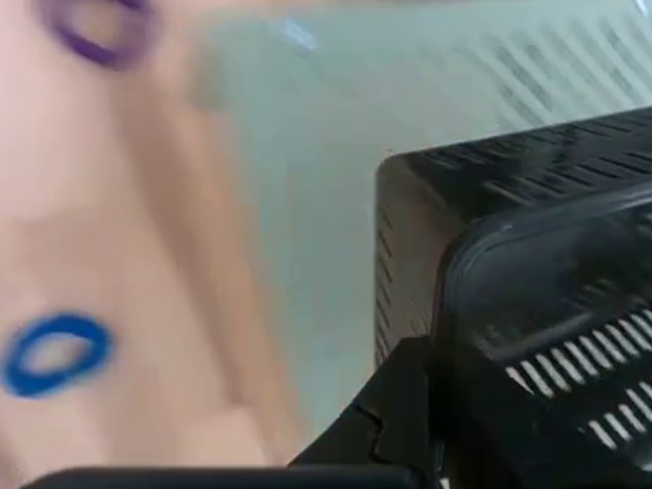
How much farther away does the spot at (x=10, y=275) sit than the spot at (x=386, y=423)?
25.1 centimetres
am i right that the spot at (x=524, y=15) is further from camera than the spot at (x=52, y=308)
no
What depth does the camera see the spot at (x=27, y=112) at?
31.1 centimetres
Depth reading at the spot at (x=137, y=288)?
34.0 centimetres
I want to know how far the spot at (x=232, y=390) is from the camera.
36.5 centimetres
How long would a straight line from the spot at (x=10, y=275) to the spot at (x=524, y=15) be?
29.8 centimetres
